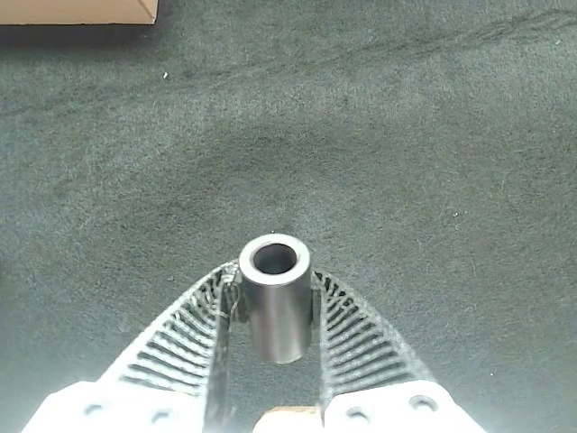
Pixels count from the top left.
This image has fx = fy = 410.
the grey metal sleeve at pixel column 275, row 311 span across = 1.9 centimetres
estimated depth of the grey metal sleeve at pixel column 275, row 311 = 11.7 centimetres
length of the grey metal sleeve at pixel column 275, row 311 = 4.2 centimetres
